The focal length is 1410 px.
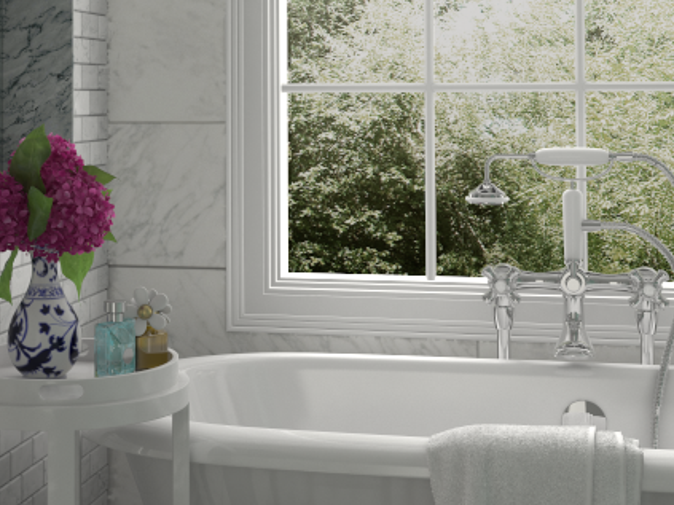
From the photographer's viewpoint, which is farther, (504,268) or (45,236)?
(504,268)

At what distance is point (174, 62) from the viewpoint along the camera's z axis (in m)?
3.73

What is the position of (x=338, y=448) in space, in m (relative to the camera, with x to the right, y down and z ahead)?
(0.00, 0.35, 2.63)

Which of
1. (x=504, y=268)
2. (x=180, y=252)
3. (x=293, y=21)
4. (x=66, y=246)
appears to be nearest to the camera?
(x=66, y=246)

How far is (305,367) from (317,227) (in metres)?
5.48

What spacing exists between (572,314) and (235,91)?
1.03 meters

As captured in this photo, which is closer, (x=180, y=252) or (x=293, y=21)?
(x=180, y=252)

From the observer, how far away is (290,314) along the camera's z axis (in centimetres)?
375

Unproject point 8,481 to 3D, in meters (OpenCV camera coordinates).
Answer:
(-0.73, 0.51, 3.20)

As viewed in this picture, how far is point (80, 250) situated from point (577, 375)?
131 cm

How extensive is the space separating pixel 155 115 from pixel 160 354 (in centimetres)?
475

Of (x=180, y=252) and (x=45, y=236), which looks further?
(x=180, y=252)

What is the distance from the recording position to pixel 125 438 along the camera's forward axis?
109 inches

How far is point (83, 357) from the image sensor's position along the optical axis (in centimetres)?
280

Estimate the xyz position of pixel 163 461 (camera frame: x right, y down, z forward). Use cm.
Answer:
(-34, 40, 282)

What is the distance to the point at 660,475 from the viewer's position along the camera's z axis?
253 centimetres

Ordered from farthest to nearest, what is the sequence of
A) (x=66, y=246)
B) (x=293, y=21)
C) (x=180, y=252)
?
(x=293, y=21), (x=180, y=252), (x=66, y=246)

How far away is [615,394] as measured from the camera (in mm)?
3348

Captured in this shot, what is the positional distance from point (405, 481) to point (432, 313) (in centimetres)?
106

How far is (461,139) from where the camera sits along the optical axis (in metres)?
8.71

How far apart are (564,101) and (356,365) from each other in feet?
17.9

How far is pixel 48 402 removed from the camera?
2.41 m

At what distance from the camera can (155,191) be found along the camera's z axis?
149 inches
